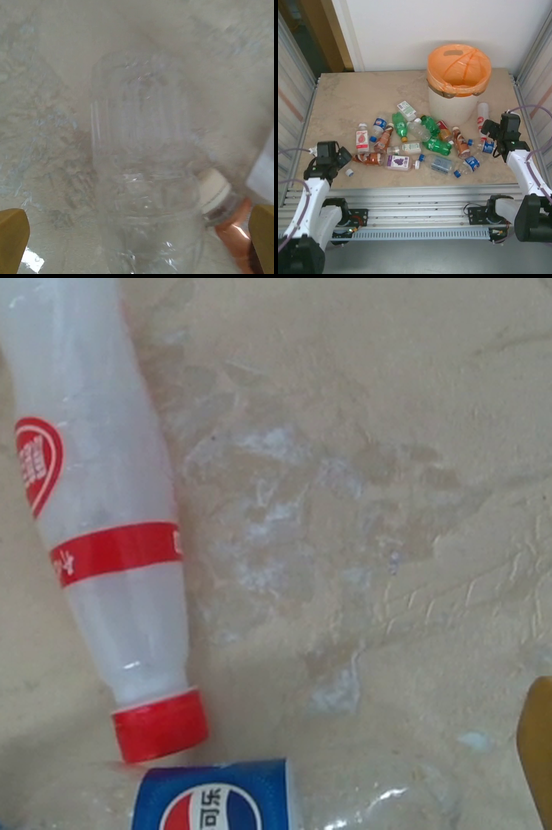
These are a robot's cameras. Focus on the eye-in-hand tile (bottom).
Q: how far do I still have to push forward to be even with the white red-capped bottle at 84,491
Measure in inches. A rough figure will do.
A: 4 in
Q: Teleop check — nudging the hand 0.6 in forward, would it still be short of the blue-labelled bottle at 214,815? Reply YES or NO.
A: YES
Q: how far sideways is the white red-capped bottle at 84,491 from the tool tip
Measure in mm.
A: 45 mm left
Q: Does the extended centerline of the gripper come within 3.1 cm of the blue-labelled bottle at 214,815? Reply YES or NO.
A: NO
